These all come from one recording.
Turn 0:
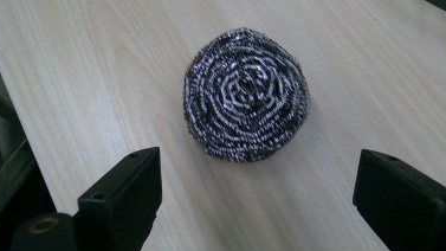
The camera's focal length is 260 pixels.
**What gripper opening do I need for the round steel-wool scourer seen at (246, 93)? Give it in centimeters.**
Around 5.8 cm.

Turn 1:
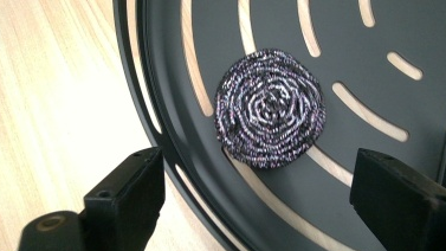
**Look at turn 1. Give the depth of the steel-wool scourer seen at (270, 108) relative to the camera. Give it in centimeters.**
Around 13.1 cm.

